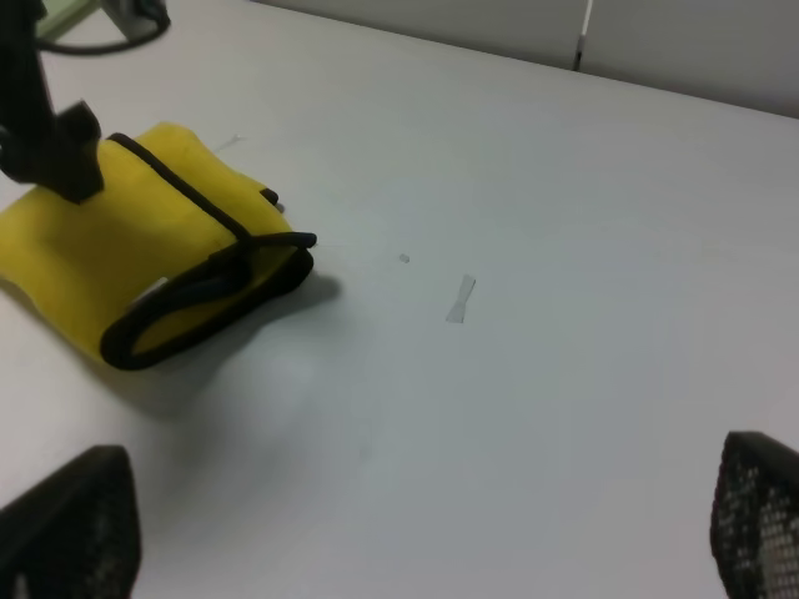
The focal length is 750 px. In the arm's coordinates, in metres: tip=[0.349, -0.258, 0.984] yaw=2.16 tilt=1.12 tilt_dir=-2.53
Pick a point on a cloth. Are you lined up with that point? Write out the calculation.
Cloth: pixel (181, 231)
Where the gripper would land, going straight down: below the image
Gap right in the image ≈ -0.143 m
Gap up in the image ≈ 0.279 m
Image right, in the arm's axes = (cos(yaw), sin(yaw)) = (cos(2.16), sin(2.16)) = (-0.556, 0.831)
Image up, in the arm's axes = (-sin(yaw), cos(yaw)) = (-0.831, -0.556)
Move = gap right × image right + gap up × image up = -0.143 × (-0.556, 0.831) + 0.279 × (-0.831, -0.556) = (-0.152, -0.274) m
Target = tip + move = (0.349, -0.258) + (-0.152, -0.274) = (0.197, -0.532) m
Length of the move = √((-0.152)² + (-0.274)²) = 0.313 m
Lined up (within 0.02 m)? 0.313 ≥ 0.02, so no
